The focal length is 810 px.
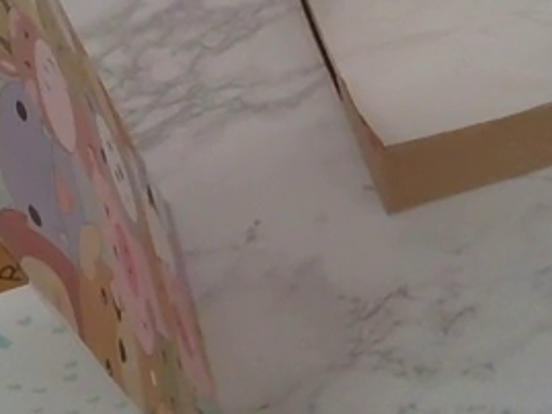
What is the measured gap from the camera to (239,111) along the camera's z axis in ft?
1.695

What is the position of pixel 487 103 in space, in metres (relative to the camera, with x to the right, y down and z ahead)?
(0.116, -0.058, 0.458)

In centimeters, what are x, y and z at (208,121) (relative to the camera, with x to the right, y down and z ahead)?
(-4.4, -5.5, 51.6)

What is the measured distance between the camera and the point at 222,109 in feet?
1.704

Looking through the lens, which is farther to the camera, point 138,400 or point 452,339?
point 452,339

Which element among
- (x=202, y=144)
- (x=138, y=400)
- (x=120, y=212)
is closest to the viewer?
(x=138, y=400)

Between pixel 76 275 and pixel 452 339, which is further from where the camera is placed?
pixel 452 339

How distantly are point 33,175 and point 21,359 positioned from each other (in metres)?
0.047

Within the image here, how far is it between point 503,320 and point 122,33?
0.338m

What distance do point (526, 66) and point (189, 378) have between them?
0.267 metres

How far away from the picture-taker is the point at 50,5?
0.311 m

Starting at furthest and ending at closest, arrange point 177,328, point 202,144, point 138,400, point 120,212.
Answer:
point 202,144
point 177,328
point 120,212
point 138,400

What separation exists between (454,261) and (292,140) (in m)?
0.126

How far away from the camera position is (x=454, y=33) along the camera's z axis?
49.3 cm

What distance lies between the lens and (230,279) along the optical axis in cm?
44.7

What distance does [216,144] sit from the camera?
0.505m

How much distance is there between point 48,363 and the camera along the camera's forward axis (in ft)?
0.618

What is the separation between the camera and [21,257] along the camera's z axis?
0.167 m

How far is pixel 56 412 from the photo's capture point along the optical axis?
8.19 inches

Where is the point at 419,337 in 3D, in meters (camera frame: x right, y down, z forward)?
(0.070, 0.064, 0.407)

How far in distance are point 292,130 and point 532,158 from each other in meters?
0.141

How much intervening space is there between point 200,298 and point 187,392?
0.127 meters
